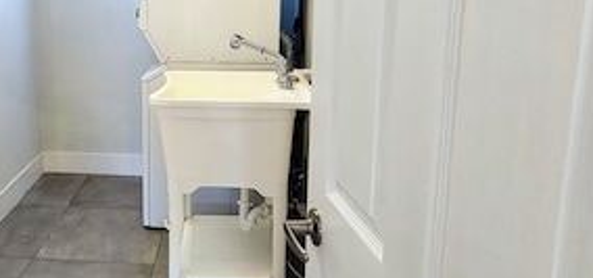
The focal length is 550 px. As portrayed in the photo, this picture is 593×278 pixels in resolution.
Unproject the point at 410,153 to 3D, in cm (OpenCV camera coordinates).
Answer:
(12, 1, 66)

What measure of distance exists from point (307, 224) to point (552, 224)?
54 cm

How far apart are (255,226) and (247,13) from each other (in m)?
0.97

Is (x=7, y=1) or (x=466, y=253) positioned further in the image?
(x=7, y=1)

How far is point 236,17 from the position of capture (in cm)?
254

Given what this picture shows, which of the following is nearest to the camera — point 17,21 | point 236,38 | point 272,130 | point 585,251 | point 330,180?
point 585,251

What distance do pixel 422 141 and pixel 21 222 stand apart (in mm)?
2607

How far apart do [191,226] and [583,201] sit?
217 centimetres

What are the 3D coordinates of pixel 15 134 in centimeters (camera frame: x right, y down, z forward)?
(-159, -1, 286)

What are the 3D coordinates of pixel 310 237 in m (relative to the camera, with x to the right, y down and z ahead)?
(0.01, 0.16, 0.98)

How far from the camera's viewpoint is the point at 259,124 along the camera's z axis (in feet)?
6.52

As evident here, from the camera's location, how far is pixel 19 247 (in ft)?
8.03

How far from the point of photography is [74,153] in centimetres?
335

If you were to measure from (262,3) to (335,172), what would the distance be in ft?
5.88

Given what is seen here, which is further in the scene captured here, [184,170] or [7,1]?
[7,1]

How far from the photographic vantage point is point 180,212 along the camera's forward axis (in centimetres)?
208

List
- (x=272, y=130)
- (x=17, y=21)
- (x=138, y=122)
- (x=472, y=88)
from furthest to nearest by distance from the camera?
(x=138, y=122)
(x=17, y=21)
(x=272, y=130)
(x=472, y=88)

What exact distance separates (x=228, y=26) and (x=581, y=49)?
222 cm

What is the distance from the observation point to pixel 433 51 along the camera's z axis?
60 cm

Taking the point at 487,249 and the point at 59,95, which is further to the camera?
the point at 59,95

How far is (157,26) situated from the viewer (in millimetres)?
2504

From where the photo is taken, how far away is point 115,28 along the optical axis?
10.3ft

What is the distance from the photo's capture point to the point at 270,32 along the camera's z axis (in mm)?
2588
